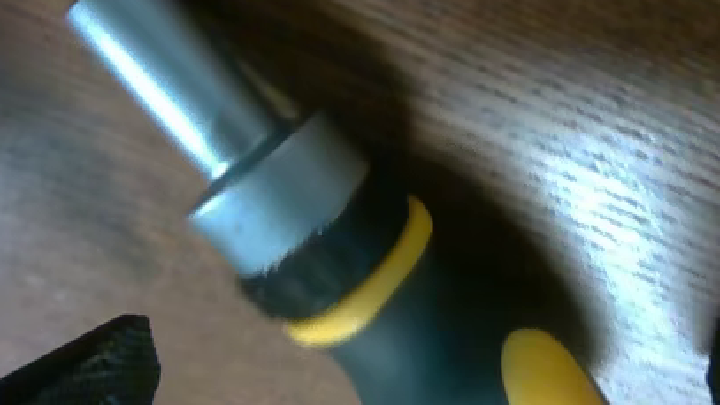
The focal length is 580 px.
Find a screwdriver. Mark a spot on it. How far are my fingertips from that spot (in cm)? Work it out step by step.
Where the fingertips would meet: at (430, 348), depth ≈ 9.5 cm
Screwdriver: at (474, 388), depth ≈ 7.3 cm
Forward = object depth − fingertip depth = 7.3 − 9.5 = -2.2 cm
Right of the fingertips ≈ 0.6 cm
Down from the fingertips ≈ -0.3 cm
Total distance = √(forward² + right² + down²) = √((-2.2)² + 0.6² + (-0.3)²) = 2.3 cm
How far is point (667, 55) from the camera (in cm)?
7.3
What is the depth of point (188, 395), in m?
0.13
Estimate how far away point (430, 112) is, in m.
0.08
